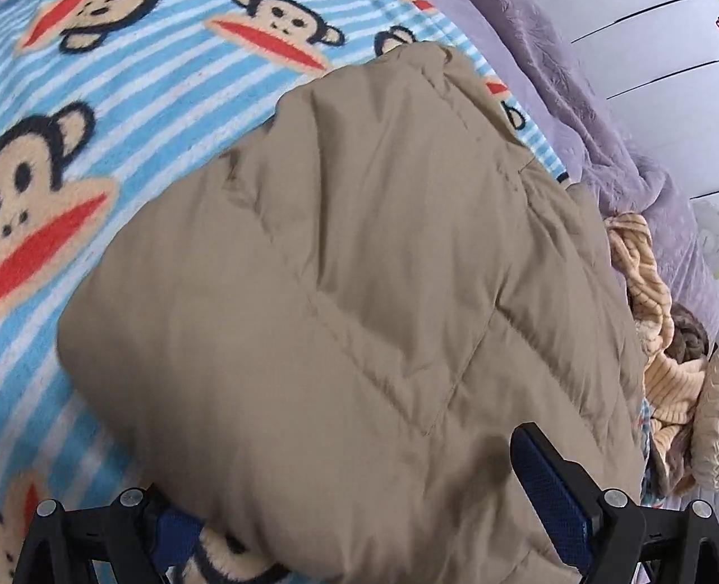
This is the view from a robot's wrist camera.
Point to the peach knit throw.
(651,326)
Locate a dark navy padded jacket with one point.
No dark navy padded jacket in view.
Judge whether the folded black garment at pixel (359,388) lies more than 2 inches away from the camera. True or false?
Folded black garment not visible.
